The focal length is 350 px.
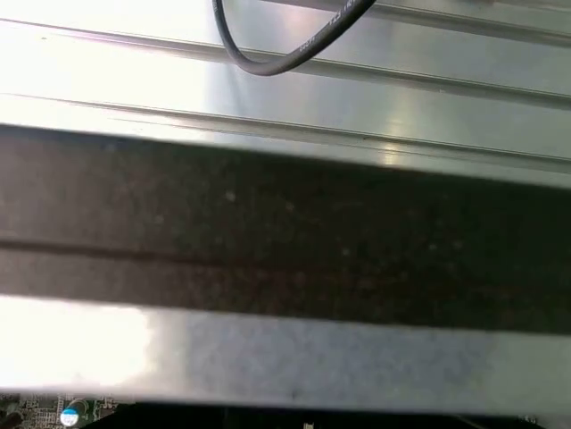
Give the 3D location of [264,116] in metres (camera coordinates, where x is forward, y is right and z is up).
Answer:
(0.214, -0.012, 0.063)

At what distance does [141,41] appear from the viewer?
0.664 feet

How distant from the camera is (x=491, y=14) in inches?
8.90

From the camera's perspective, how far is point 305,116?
0.713 ft

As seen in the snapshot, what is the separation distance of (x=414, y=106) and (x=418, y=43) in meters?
0.04

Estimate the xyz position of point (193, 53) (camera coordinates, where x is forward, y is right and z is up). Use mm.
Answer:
(207, -53, 99)

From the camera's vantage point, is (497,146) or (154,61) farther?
(497,146)

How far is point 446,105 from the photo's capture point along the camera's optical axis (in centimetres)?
22.6

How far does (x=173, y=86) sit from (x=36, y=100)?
7.8 centimetres

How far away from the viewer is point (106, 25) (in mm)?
199

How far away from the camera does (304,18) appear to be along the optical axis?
0.21m

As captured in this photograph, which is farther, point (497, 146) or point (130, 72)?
point (497, 146)

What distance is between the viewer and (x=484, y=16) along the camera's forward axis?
8.88 inches

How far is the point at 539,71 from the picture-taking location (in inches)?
9.05

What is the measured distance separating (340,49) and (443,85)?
0.232 ft

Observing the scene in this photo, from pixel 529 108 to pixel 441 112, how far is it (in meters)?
0.06

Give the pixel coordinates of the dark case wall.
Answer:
[286,232]
